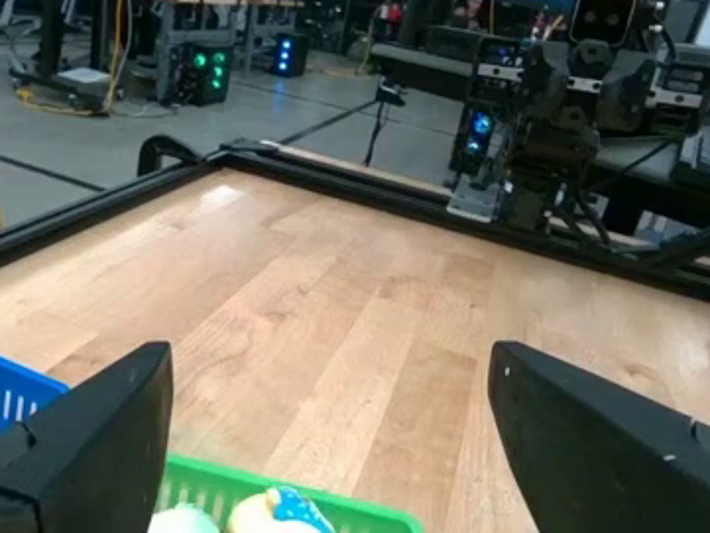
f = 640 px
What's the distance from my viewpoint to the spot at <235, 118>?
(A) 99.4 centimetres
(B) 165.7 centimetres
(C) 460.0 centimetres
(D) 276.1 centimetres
(C) 460.0 centimetres

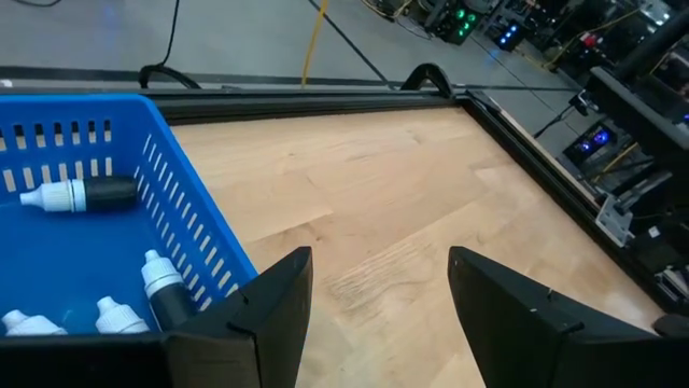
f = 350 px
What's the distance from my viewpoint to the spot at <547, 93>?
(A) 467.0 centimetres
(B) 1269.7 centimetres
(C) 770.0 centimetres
(A) 467.0 centimetres

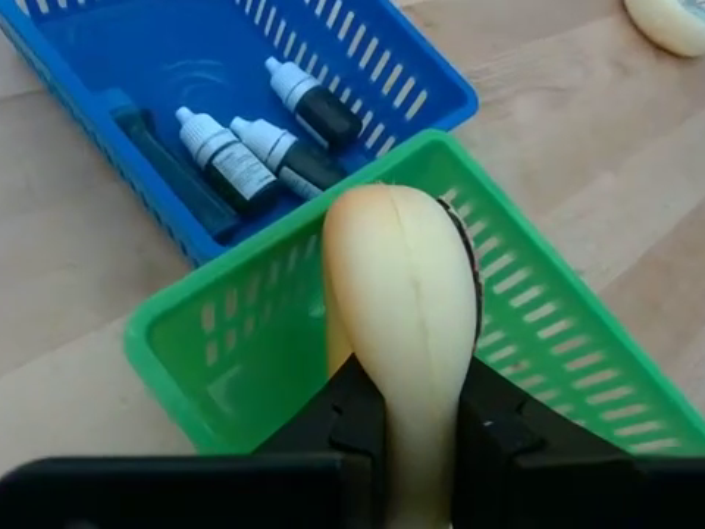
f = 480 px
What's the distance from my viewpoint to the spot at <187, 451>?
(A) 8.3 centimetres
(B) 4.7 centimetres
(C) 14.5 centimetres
(C) 14.5 centimetres

